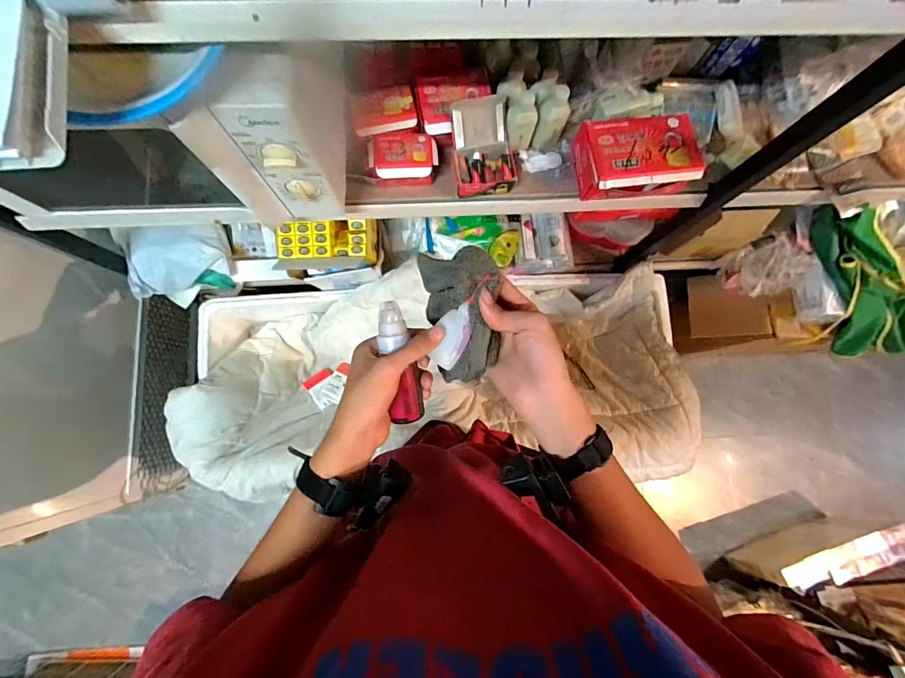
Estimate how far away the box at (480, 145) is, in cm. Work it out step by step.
Endpoints: (475, 97), (491, 194)
Real span ≈ 15.8 cm
Span in pixels = √((491 − 475)² + (194 − 97)²) = 98 px
Focal length ≈ 400 px
Distance = focal length × real span ÷ span in pixels = 400 × 15.8 ÷ 98 = 64.5 cm
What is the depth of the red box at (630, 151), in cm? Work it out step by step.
Endpoints: (573, 163), (703, 154)
Real span ≈ 21.2 cm
Span in pixels = √((703 − 573)² + (163 − 154)²) = 130 px
Distance = focal length × real span ÷ span in pixels = 400 × 21.2 ÷ 130 = 65.2 cm
